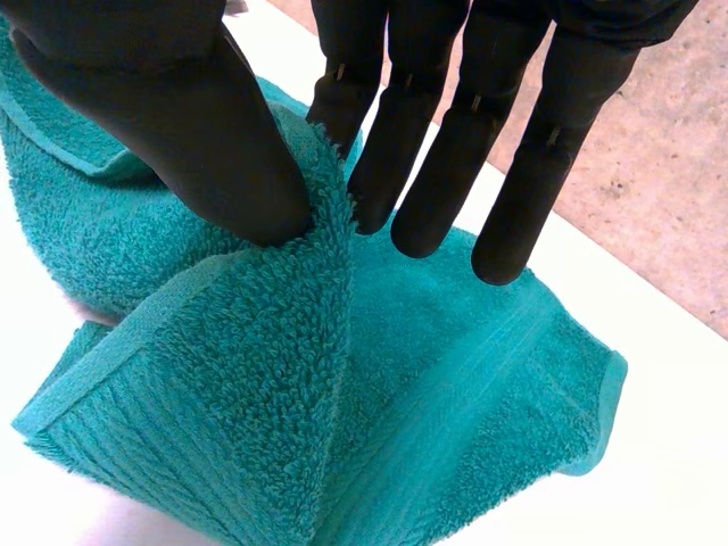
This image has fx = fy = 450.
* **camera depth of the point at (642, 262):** 23.4 inches.
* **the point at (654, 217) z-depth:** 22.6 inches.
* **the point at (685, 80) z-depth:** 20.7 inches.
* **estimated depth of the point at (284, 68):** 22.9 inches.
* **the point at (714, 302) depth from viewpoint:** 22.0 inches.
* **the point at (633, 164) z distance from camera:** 22.7 inches.
